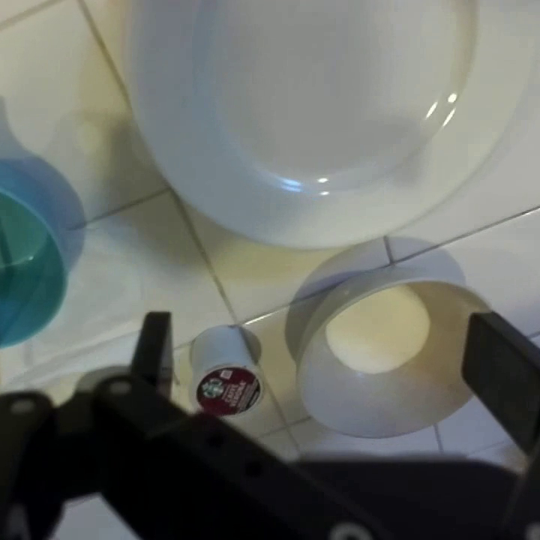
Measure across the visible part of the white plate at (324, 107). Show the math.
Real span ≈ 20.3 cm
Edges: (138, 124), (506, 124)
Apparent span = 506 - 138 = 368 px
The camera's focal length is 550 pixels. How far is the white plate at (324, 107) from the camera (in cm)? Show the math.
Depth = focal length · real span / apparent span = 550 · 20.3 / 368 = 30.3 cm
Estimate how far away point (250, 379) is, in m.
0.342
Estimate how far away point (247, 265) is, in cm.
35.2
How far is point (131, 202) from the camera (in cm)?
32.1
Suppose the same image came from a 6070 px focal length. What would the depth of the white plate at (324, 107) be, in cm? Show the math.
Depth = focal length · real span / apparent span = 6070 · 20.3 / 368 = 334.8 cm
